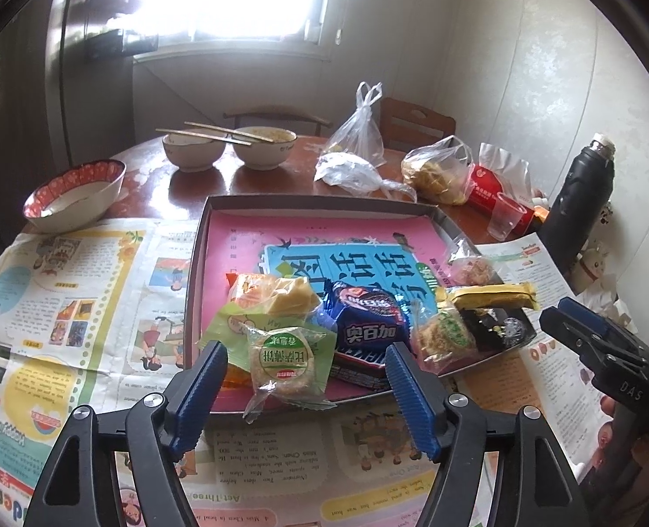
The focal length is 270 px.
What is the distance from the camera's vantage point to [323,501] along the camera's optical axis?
0.383ft

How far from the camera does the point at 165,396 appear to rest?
6.8cm

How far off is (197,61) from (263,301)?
4.147 feet

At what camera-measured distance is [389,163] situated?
616 mm

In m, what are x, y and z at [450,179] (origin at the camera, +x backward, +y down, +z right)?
(-0.460, -0.160, 0.241)

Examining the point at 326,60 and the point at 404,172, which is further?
the point at 326,60

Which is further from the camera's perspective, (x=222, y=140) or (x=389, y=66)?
(x=389, y=66)

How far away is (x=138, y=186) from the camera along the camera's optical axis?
13.66 inches

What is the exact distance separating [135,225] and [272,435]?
277mm

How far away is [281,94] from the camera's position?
1.08 m

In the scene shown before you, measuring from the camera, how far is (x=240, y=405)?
0.14 meters

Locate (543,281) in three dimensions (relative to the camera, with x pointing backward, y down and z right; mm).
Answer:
(-352, 25, 374)

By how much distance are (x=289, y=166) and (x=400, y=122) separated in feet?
3.02

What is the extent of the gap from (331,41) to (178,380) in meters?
1.38

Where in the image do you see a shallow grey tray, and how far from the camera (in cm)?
(315, 203), 31.4 cm

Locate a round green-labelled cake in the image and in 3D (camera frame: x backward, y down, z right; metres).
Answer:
(286,362), at (-0.128, 0.049, -0.019)

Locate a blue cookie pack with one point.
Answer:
[365,321]

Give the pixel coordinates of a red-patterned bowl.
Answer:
[75,195]

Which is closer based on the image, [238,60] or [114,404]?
[114,404]

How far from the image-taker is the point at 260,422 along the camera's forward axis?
0.15 meters

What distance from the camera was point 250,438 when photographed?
140mm
